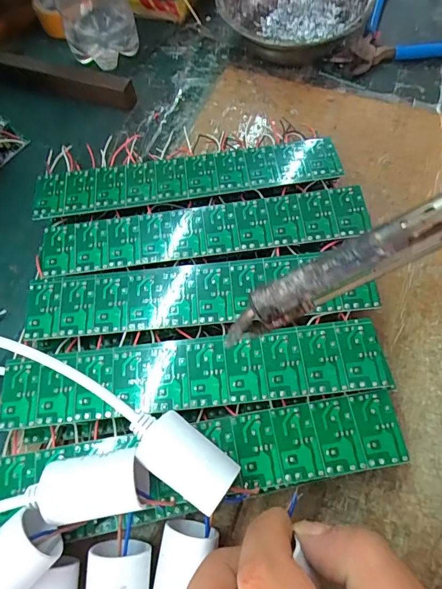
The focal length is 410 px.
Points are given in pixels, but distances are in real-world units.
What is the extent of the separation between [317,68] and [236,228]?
19.5 centimetres

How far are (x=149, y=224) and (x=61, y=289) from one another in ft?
0.219

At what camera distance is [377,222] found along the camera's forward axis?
29.2 centimetres

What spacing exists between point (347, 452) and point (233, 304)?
0.317 ft

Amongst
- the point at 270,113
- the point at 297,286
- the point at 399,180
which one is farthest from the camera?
the point at 270,113

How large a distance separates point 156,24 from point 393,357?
369mm

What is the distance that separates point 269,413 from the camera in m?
0.211

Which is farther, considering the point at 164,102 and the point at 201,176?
the point at 164,102

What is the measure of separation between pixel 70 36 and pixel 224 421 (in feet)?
1.142

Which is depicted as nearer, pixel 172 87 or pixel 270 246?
pixel 270 246

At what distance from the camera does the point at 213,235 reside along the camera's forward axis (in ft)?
0.836

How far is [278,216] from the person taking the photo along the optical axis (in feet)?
0.844

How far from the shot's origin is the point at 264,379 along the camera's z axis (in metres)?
0.215

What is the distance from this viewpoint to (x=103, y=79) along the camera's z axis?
338mm

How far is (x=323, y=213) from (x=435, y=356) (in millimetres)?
110

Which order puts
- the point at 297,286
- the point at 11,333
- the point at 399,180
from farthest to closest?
the point at 399,180, the point at 11,333, the point at 297,286

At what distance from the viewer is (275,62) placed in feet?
1.153

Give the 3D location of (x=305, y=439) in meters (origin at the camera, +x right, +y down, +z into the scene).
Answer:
(0.042, 0.073, 0.205)

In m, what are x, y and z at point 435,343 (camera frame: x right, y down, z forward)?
(0.131, 0.030, 0.249)

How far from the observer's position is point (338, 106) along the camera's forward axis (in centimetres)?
33.3

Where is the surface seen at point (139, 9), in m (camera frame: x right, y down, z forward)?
(-0.078, -0.275, 0.394)

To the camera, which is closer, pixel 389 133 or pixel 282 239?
pixel 282 239

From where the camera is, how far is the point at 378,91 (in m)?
0.339
